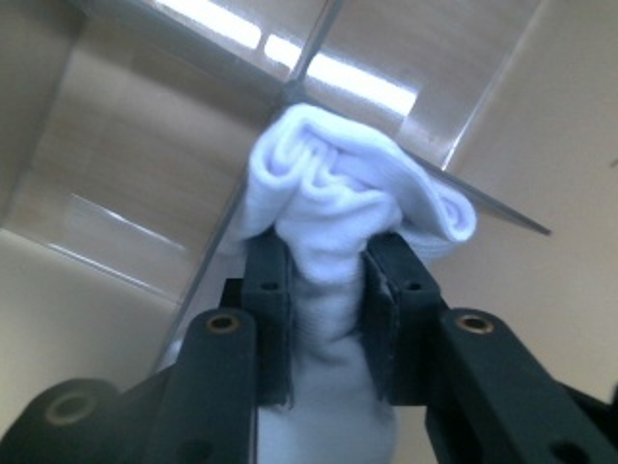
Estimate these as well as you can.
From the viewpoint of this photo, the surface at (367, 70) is 12cm away.
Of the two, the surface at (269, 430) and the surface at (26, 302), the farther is the surface at (26, 302).
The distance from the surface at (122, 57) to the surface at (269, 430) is 10cm.
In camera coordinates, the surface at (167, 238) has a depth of 13cm.
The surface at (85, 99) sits 11cm from the camera.
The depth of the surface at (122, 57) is 11cm.
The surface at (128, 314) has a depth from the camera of 13cm.
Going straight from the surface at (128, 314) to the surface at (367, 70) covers 10cm.
